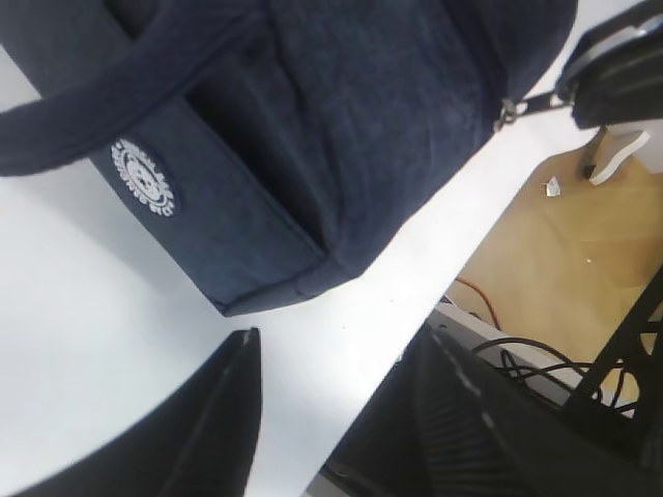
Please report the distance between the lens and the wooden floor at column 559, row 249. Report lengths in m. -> 1.35m.
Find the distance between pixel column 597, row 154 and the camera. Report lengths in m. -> 1.38m.
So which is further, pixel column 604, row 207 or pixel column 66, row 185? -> Pixel column 604, row 207.
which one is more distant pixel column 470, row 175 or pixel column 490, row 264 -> Pixel column 490, row 264.
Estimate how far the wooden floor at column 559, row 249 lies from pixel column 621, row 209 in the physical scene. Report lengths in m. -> 0.23m.
